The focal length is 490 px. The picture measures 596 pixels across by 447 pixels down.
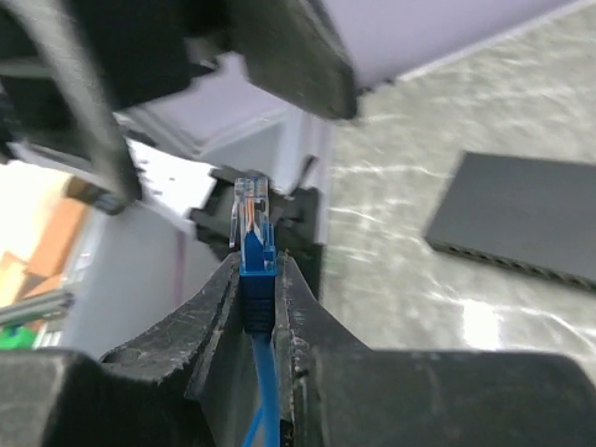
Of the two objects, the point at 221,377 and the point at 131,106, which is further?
the point at 131,106

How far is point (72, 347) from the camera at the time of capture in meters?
0.76

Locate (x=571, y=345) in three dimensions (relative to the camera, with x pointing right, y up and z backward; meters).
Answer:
(0.202, -0.090, -0.368)

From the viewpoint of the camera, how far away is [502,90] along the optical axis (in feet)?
1.73

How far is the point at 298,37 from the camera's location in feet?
0.38

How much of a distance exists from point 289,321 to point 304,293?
0.056 feet

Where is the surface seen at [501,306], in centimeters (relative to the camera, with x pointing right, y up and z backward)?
(16.9, -6.9, -41.2)

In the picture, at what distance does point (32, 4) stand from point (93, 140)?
3.3 centimetres

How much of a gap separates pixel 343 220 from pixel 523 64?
25.8 cm

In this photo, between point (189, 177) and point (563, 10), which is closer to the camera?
point (189, 177)

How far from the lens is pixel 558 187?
409 mm

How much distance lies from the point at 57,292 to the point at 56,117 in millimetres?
813

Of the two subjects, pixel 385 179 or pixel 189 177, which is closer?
pixel 189 177

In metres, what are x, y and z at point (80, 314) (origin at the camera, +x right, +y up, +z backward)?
(-0.364, -0.152, -0.802)

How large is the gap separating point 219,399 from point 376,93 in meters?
0.62

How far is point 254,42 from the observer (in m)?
0.14

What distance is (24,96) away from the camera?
137mm

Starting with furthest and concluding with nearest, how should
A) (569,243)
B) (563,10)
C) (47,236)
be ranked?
(47,236) > (563,10) > (569,243)

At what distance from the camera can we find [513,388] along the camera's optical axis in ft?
0.11

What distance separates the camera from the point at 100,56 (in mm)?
148

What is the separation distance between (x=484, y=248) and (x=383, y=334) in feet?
0.40

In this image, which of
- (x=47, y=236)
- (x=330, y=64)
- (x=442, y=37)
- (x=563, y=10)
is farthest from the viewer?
(x=47, y=236)

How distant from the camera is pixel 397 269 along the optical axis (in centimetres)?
48.8
